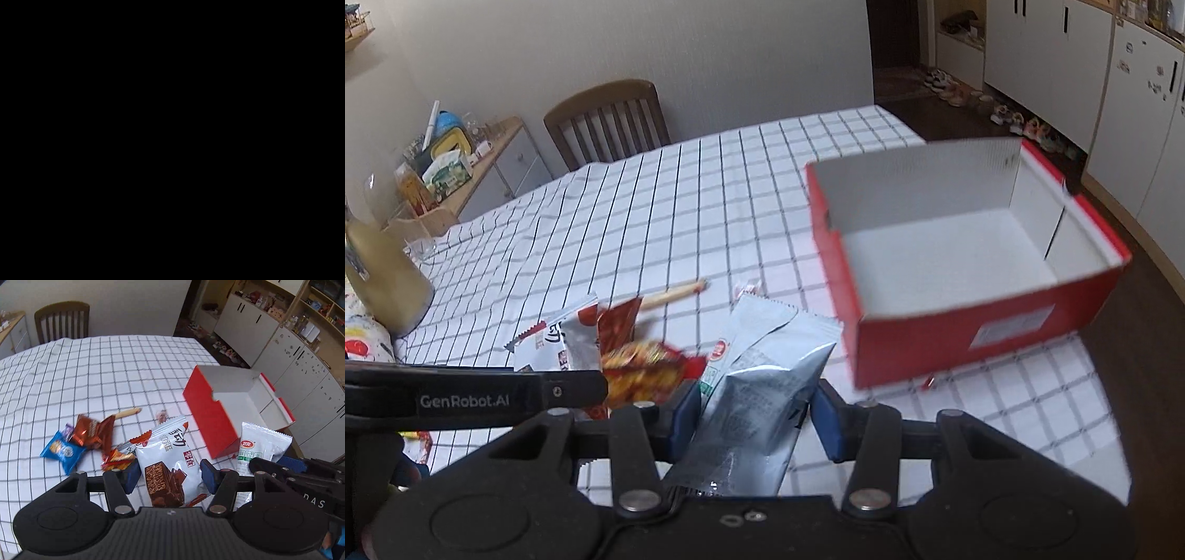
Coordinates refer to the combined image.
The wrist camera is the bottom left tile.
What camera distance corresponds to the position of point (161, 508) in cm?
6.0

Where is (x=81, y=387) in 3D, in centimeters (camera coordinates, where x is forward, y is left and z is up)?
(36.9, 23.3, 9.7)

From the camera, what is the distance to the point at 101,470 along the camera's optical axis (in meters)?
0.278

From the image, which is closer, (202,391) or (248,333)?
(202,391)

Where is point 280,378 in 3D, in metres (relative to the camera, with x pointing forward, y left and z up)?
(1.515, -1.282, 0.529)

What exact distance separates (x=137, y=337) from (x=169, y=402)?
34.9 cm

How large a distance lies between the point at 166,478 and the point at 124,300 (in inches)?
48.61

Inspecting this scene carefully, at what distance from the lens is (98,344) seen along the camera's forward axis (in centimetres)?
48.4

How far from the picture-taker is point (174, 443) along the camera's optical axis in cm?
14.2

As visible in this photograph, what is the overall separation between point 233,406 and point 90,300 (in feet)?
3.677

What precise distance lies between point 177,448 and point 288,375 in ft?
6.309

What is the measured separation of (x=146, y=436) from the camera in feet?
0.480

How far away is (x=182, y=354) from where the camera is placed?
1.857 feet

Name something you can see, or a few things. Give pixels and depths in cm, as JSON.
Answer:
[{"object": "wafer pack", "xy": [168, 463], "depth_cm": 13.4}, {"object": "counter", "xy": [90, 383], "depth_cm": 38.2}]

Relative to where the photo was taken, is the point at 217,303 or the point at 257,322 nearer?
the point at 257,322

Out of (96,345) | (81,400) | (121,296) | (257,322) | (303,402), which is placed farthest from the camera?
(257,322)

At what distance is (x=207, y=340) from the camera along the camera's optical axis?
2320mm

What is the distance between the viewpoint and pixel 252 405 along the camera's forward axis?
0.509 m
